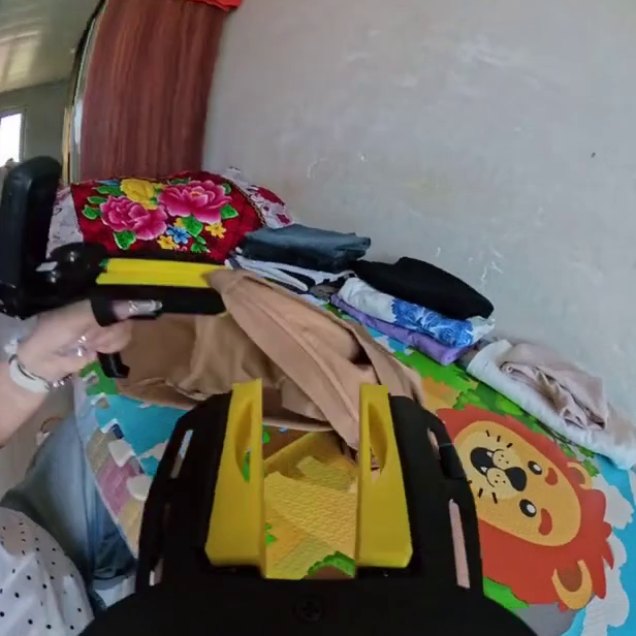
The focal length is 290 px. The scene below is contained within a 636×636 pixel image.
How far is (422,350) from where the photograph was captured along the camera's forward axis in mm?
700

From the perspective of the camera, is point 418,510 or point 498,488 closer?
point 418,510

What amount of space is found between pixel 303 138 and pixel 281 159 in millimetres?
149

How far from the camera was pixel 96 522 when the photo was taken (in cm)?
37.9

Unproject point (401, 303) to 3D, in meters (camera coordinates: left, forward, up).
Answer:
(-0.205, 0.716, 0.042)

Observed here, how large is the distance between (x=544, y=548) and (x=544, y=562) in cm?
2.2

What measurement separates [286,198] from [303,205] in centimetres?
10.6

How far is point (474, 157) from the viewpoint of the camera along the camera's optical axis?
819 millimetres

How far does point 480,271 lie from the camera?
0.897 meters

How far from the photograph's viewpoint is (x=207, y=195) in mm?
1078

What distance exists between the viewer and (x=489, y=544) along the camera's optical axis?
24.3 cm

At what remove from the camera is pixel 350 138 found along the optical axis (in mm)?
1069

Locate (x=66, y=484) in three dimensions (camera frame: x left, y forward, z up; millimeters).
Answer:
(488, 364, -286)

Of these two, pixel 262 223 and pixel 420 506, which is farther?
pixel 262 223

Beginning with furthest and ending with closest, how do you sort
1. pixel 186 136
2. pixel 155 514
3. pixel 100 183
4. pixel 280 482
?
pixel 186 136 → pixel 100 183 → pixel 280 482 → pixel 155 514

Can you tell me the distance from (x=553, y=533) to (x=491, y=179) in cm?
94.9

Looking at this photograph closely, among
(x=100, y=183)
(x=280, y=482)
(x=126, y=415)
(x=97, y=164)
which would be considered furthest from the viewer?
(x=97, y=164)

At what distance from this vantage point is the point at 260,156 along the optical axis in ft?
4.451

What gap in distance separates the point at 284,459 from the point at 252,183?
1.413m

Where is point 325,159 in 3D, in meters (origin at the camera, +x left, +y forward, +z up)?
(-0.034, 1.157, 0.667)

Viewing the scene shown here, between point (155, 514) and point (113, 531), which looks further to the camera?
point (113, 531)

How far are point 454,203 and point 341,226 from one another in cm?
45.6

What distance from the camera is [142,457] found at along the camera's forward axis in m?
0.298
